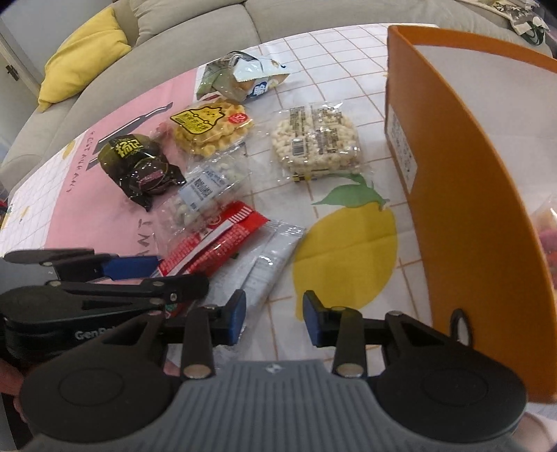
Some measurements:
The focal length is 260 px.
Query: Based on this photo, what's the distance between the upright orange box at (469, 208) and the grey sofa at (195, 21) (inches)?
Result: 35.1
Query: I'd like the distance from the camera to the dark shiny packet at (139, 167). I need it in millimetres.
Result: 245
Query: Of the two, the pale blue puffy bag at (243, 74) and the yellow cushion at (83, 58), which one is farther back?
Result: yellow cushion
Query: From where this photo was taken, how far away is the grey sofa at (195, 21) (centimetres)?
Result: 58.7
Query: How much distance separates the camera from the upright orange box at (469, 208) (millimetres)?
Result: 89
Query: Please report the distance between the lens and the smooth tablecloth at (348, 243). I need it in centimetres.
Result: 18.8
